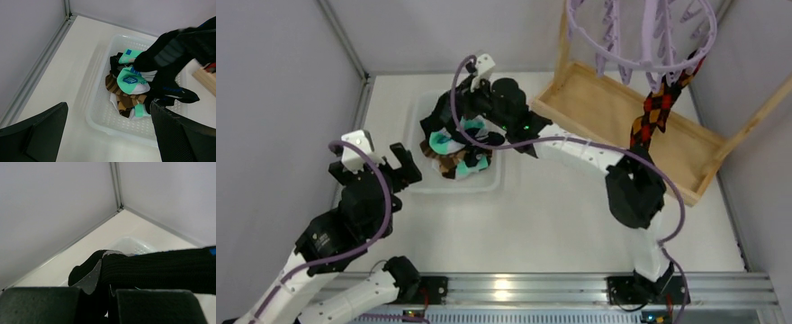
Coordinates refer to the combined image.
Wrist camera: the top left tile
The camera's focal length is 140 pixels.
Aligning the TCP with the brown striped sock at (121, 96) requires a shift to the right.
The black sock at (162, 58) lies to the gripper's right.
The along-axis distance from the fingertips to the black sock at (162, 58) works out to 6 inches.
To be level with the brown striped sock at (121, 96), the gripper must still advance 7 inches.
